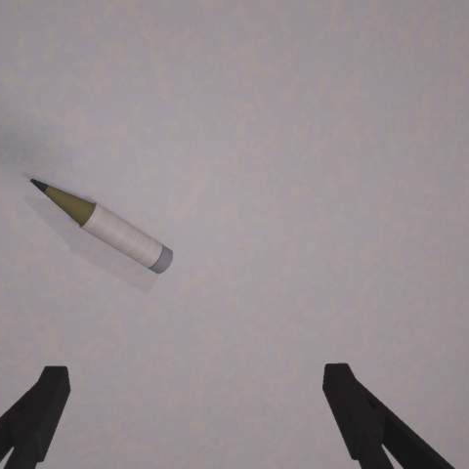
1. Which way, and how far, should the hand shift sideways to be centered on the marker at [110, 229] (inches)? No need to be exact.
Best guess: 2 in to the left.
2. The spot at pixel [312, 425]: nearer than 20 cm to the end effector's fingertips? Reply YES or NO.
NO.
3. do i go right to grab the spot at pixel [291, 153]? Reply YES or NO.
YES.
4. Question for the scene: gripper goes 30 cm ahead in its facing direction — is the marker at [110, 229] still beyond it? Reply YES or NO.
NO.
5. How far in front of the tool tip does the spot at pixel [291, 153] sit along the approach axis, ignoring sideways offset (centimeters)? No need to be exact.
Estimated 18 cm.
